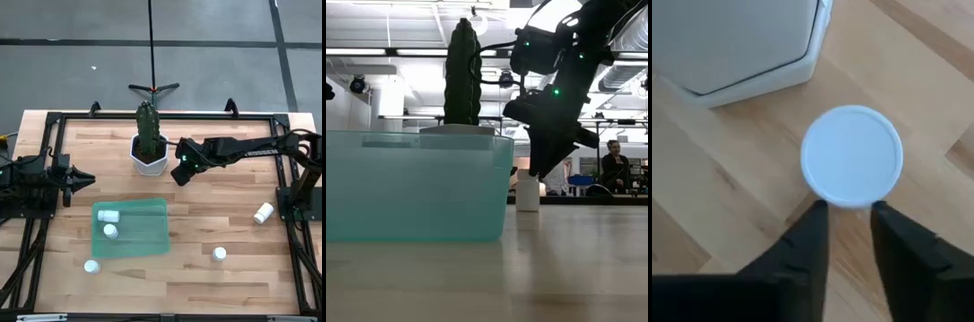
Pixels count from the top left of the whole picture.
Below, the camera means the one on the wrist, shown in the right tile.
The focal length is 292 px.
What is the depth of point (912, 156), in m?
0.168
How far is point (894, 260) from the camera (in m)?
0.081
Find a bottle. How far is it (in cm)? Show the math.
Position in the image: (853, 154)
Edge pixels: (852, 105), (852, 208)
Size in the image = 208 − 105 = 103 px
True size ≈ 3.5 cm
Depth = focal length × true size / size in the image = 292 × 3.5 / 103 = 9.9 cm
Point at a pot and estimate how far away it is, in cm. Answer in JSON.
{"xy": [713, 45], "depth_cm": 10.4}
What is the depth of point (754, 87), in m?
0.158
